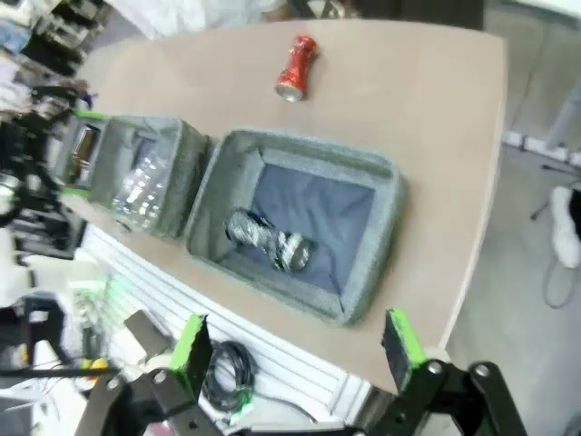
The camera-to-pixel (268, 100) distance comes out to 0.603 metres.
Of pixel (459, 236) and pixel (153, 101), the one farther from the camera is pixel (153, 101).
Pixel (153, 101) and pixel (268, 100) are 0.382 metres apart.
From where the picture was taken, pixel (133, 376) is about 0.799 metres away.
